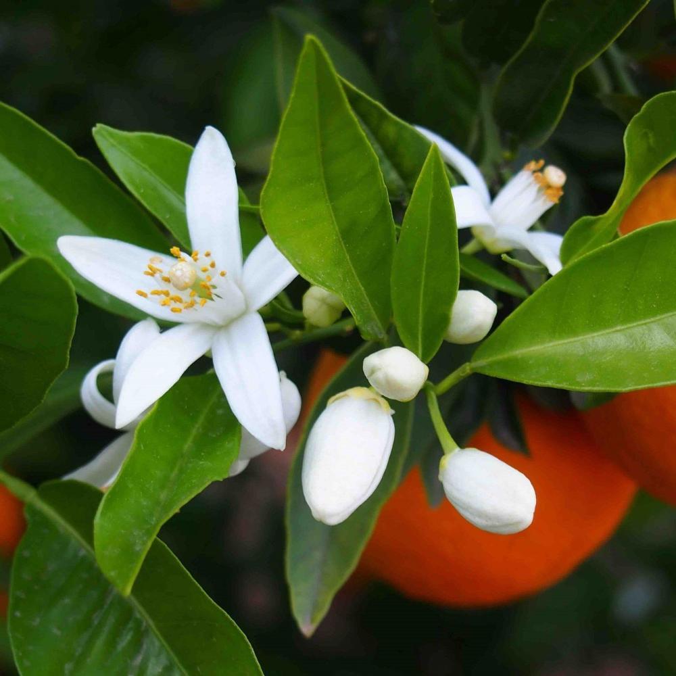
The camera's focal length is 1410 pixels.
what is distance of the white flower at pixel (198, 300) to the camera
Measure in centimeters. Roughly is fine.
17 cm.
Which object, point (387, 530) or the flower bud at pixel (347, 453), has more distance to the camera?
Point (387, 530).
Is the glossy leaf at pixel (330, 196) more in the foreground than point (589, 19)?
Yes.
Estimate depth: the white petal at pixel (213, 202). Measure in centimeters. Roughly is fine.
17 cm.
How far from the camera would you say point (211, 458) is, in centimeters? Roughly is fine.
16 cm.
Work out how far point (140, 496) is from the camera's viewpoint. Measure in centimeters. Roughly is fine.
16 cm.
